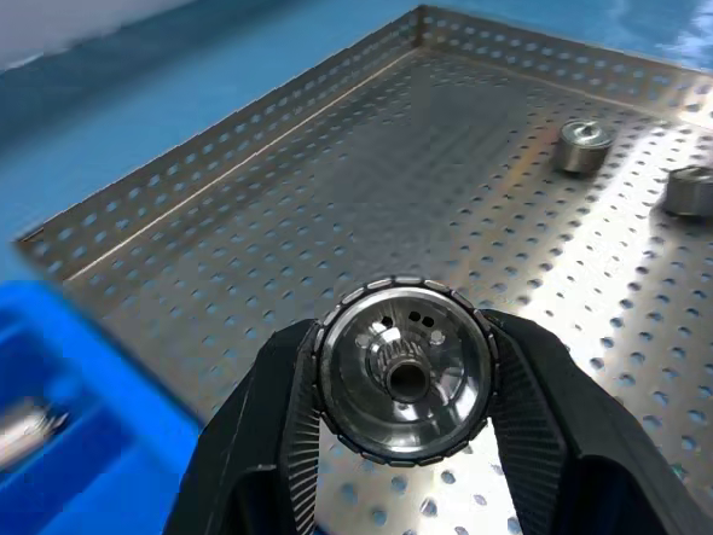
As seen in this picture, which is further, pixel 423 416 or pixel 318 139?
pixel 318 139

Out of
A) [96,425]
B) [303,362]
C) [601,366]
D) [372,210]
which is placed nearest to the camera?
[303,362]

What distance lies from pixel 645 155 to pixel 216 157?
1.015 ft

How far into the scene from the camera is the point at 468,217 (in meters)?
0.301

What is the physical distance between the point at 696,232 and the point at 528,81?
7.80 inches

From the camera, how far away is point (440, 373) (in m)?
0.091

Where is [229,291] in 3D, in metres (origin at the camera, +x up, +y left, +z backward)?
(-0.013, 0.070, -0.265)

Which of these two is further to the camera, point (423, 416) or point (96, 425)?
point (96, 425)

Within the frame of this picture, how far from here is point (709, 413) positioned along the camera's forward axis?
8.47 inches

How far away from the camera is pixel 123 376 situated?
182 millimetres

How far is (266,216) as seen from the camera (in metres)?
0.305

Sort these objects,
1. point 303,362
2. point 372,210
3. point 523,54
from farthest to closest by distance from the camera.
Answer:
point 523,54, point 372,210, point 303,362

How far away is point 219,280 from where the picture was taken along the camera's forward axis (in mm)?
270

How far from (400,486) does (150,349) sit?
141 millimetres

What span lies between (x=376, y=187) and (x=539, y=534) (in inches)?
10.54

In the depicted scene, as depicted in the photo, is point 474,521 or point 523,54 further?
point 523,54

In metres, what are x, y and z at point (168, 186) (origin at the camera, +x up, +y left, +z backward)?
(0.054, 0.124, -0.313)

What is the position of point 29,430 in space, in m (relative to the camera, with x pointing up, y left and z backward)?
(-0.068, 0.136, -0.197)

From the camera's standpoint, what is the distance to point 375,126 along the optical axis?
1.213 feet

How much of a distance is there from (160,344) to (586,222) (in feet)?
0.855

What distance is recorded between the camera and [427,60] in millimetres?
442

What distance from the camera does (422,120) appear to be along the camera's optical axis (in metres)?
0.375
